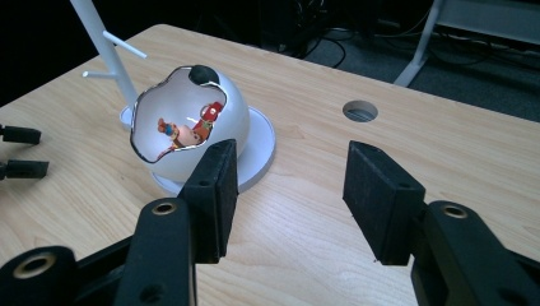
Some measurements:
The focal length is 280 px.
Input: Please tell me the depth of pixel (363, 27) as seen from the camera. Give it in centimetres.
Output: Estimated at 150.7 cm.
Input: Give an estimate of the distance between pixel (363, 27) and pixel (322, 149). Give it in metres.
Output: Around 1.406 m, point to point.
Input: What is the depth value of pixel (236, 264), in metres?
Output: 0.271 m.
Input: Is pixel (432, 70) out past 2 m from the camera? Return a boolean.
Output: False
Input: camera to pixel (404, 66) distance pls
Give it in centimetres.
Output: Roughly 151.2 cm from the viewpoint.
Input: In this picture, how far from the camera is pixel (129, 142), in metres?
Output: Roughly 0.402 m.
